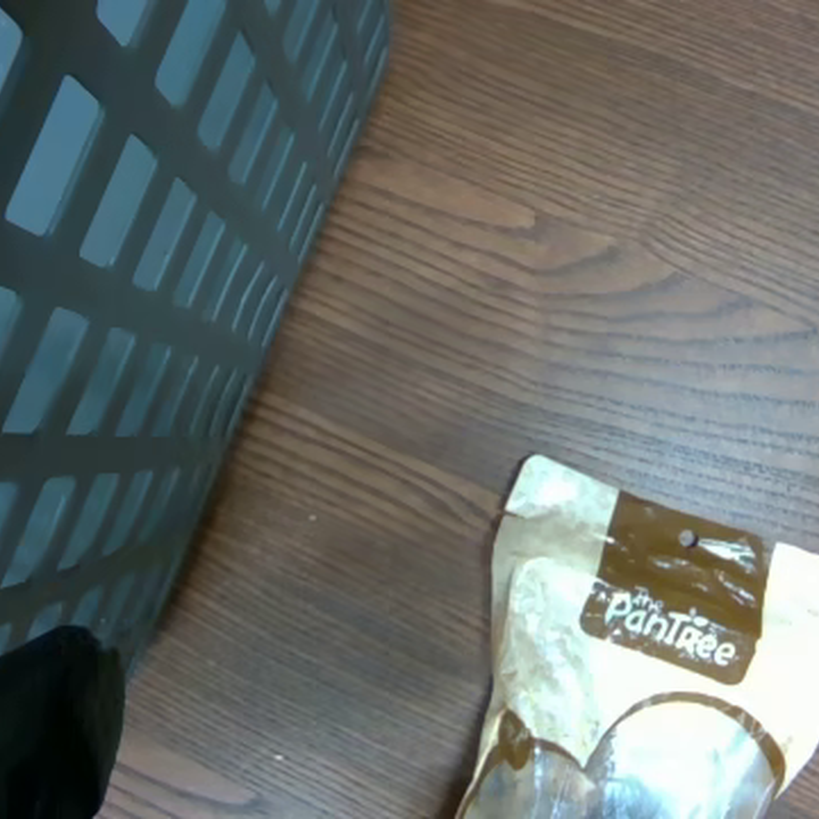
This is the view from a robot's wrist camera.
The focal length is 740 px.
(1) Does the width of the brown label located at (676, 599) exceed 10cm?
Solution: no
